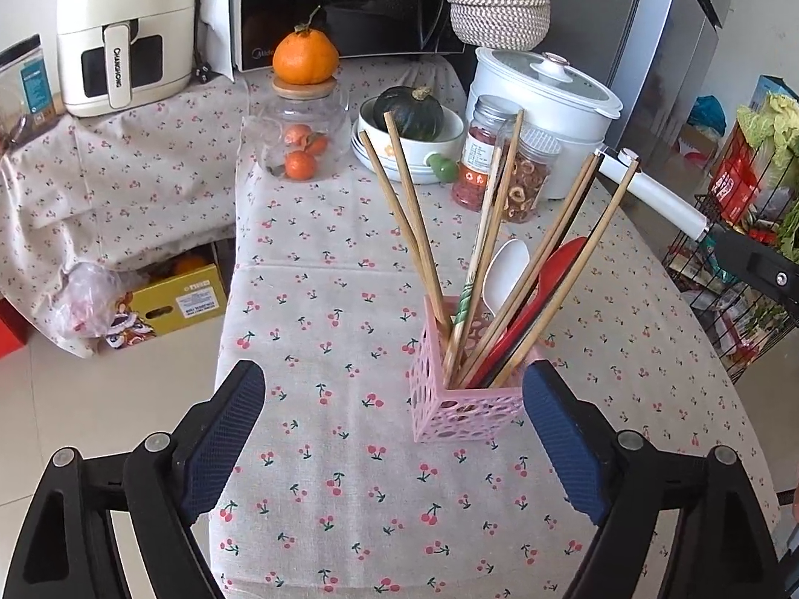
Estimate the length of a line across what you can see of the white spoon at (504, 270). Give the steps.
True span ≈ 4.9 cm
Endpoints: (485, 303), (522, 241)
Span in pixels = sqrt((522 - 485)^2 + (303 - 241)^2) = 72 px
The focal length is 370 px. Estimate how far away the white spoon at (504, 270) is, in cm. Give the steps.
Distance from the camera = focal length * true span / span in pixels = 370 * 4.9 / 72 = 25.2 cm
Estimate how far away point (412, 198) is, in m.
0.200
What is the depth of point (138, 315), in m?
0.549
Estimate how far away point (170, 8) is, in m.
0.360
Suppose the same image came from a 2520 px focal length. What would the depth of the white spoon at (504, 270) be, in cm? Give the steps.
Distance from the camera = focal length * true span / span in pixels = 2520 * 4.9 / 72 = 171.5 cm
